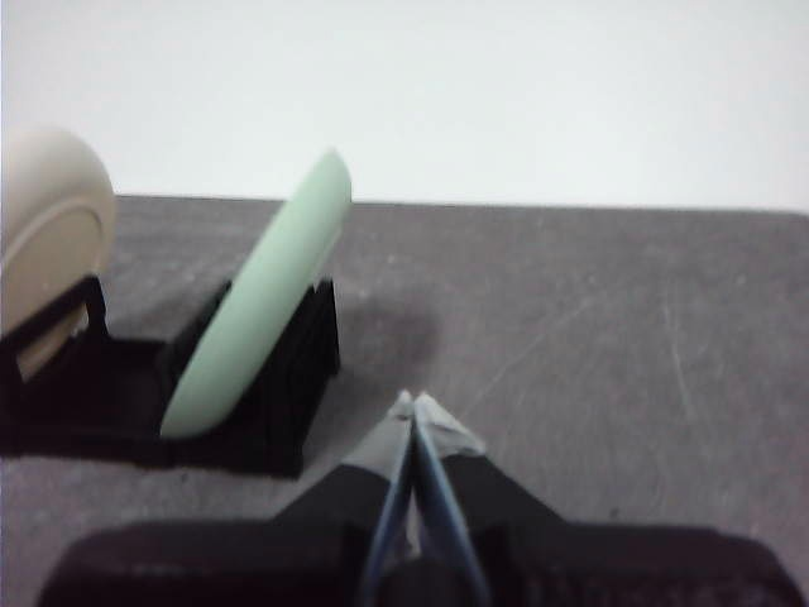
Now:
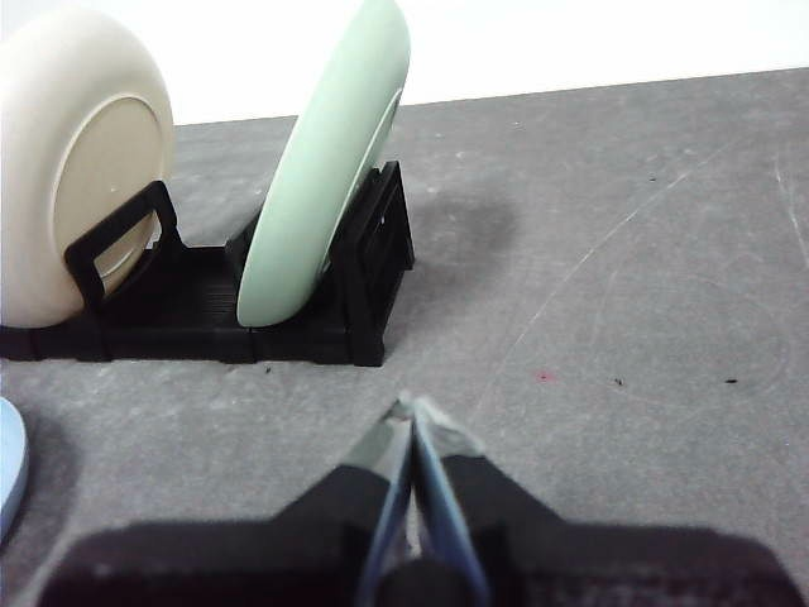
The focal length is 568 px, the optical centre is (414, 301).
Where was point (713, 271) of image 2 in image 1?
[605, 402]
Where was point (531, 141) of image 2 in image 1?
[457, 253]
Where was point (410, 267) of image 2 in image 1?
[335, 375]
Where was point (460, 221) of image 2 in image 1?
[387, 330]
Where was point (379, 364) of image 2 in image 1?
[296, 478]
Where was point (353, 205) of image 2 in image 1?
[286, 327]
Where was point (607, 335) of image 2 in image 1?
[510, 460]
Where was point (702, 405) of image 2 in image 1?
hidden
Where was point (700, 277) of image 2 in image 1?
[594, 407]
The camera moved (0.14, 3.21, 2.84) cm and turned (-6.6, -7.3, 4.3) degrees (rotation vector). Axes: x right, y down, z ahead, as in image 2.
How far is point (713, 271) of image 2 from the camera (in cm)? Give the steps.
Same point in image 1: (605, 402)
Lens distortion: small
Corrected for the turn = (605, 402) rotated by (6.6, 7.3, -4.3) degrees = (692, 321)
Shift in y = 321 - 271 = 50 px
Pixels from centre = 321 - 301 = 20 px
Depth = (focal length · move down - pixels from centre · move ahead) / shift = (568 · 3.21 - 20 · 2.84) / 50 = (1823.28 - 56.8) / 50 = 1766.48 / 50 = 35.3 cm
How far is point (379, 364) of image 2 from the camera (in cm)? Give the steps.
Same point in image 1: (296, 478)
Lens distortion: small
Corrected for the turn = (296, 478) rotated by (6.6, 7.3, -4.3) degrees = (383, 411)
Shift in y = 411 - 364 = 47 px
Pixels from centre = 411 - 301 = 110 px
Depth = (focal length · move down - pixels from centre · move ahead) / shift = (568 · 3.21 - 110 · 2.84) / 47 = (1823.28 - 312.4) / 47 = 1510.88 / 47 = 32.1 cm
